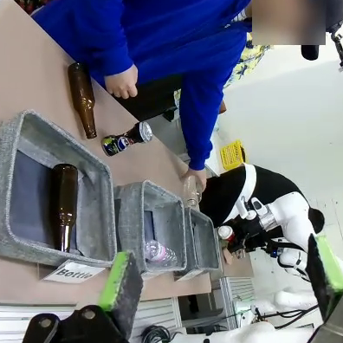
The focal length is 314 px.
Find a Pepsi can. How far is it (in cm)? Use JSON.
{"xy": [126, 139], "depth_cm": 79.5}
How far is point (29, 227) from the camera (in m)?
0.48
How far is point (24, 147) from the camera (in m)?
0.51
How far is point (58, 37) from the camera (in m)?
0.69
